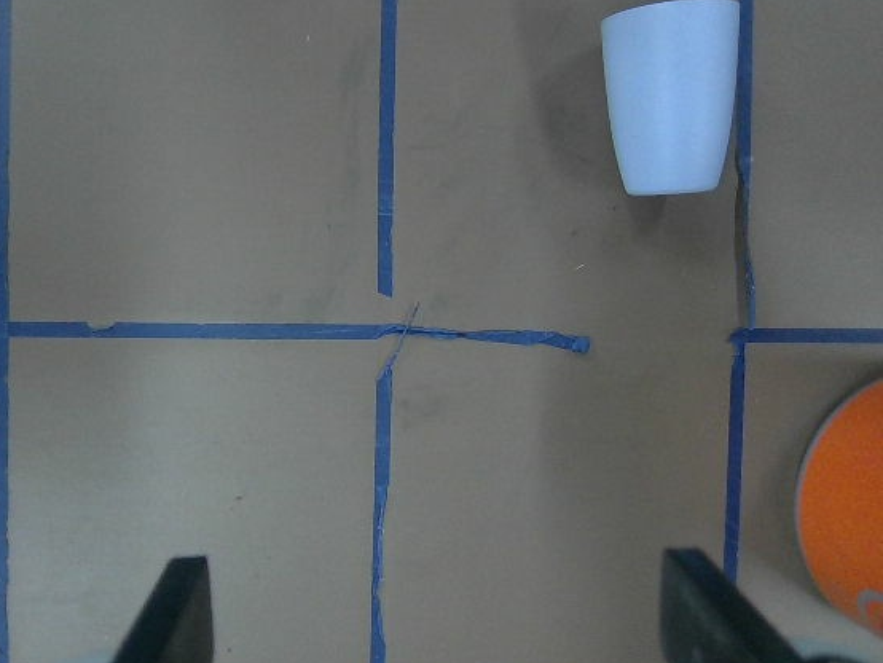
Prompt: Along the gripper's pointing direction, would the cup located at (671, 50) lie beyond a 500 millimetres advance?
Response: nope

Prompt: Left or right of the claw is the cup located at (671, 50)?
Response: right

